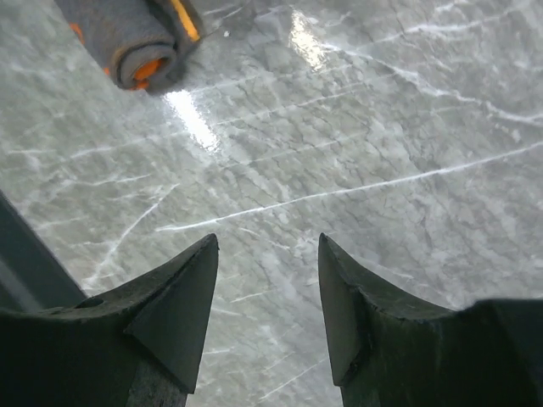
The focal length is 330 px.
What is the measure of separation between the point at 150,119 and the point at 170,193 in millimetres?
63

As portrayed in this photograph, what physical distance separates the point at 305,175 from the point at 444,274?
0.141 metres

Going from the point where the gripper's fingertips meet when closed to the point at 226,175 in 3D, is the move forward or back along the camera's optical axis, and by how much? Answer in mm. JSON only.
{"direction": "forward", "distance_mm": 129}

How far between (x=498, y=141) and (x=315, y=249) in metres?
0.163

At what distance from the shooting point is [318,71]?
0.828ft

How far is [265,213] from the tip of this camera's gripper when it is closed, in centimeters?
13.2

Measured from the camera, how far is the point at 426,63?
24.2 centimetres

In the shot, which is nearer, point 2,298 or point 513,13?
point 513,13

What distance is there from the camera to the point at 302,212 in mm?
277

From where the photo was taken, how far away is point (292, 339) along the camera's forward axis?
11.98 inches

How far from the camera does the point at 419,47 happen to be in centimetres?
24.1

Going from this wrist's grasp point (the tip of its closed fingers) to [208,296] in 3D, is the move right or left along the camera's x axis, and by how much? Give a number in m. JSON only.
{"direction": "left", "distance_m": 0.022}

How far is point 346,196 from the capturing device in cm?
27.0

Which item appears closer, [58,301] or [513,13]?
[513,13]

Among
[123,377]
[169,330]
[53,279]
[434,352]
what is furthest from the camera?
[53,279]

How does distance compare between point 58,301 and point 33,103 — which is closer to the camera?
point 33,103

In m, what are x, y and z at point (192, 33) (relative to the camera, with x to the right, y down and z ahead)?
(-0.064, -0.125, 0.246)

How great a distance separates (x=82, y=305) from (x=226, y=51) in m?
0.229

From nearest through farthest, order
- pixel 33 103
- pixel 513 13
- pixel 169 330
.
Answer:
pixel 169 330
pixel 513 13
pixel 33 103

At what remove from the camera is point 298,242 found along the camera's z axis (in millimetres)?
283

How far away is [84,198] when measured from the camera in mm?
299

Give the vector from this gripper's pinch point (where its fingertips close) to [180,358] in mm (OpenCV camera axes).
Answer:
(-23, 26, -55)

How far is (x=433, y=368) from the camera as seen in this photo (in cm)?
4.5

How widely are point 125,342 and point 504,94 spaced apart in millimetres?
283

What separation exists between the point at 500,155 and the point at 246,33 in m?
0.213

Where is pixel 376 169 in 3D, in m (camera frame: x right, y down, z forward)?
(0.077, -0.026, 0.263)

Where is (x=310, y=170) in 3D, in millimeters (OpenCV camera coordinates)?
(26, -25, 269)
